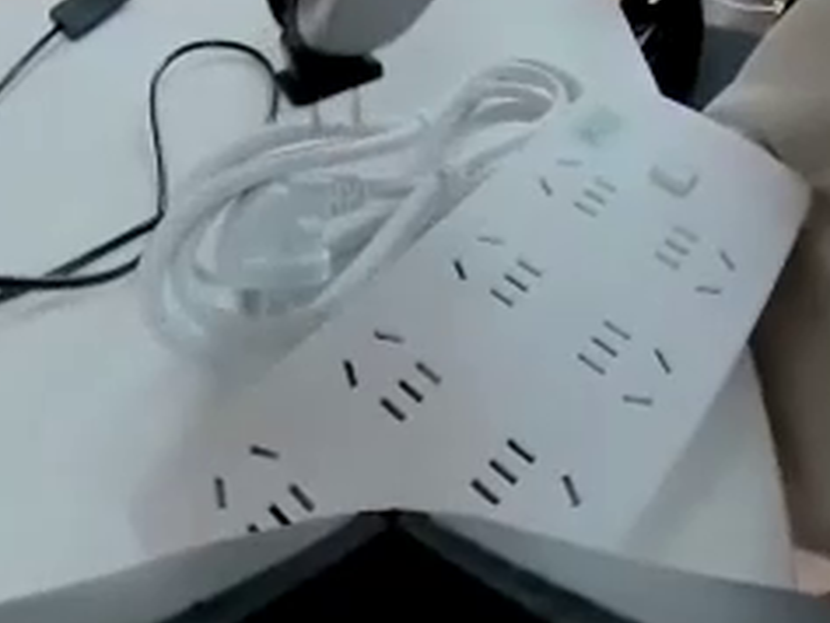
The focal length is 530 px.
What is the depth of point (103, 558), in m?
0.13
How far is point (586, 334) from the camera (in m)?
0.13
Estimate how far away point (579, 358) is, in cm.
12.9
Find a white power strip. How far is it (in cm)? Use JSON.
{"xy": [537, 358], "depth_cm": 13.0}
